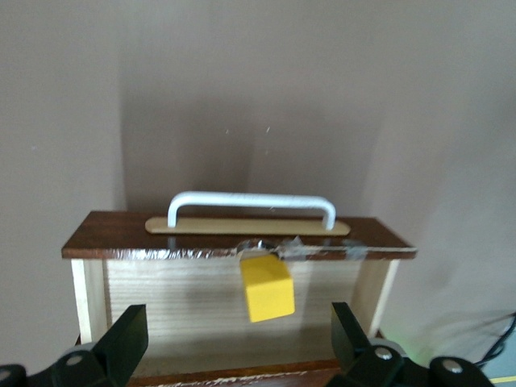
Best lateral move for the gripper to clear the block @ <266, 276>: left.
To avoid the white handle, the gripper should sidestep right.
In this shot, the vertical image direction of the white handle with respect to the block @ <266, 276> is up.
